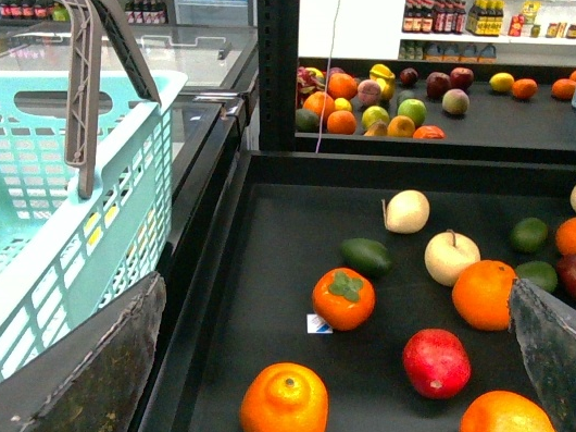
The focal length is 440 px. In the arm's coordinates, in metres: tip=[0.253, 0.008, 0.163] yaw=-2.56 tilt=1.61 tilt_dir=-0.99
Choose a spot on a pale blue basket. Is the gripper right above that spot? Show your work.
Pale blue basket: pixel (41, 255)
Going straight down, the gripper lands: below the image
Error right in the image ≈ -0.128 m
Error up in the image ≈ 0.088 m
Image right, in the arm's axes = (cos(yaw), sin(yaw)) = (cos(-2.56), sin(-2.56)) = (-0.836, -0.549)
Image up, in the arm's axes = (-sin(yaw), cos(yaw)) = (0.549, -0.836)
Move = error right × image right + error up × image up = -0.128 × (-0.836, -0.549) + 0.088 × (0.549, -0.836) = (0.155, -0.003) m
Target = tip + move = (0.253, 0.008) + (0.155, -0.003) = (0.408, 0.005) m
Length of the move = √(0.155² + (-0.003)²) = 0.155 m
Lined up (within 0.02 m)? 0.155 ≥ 0.02, so no
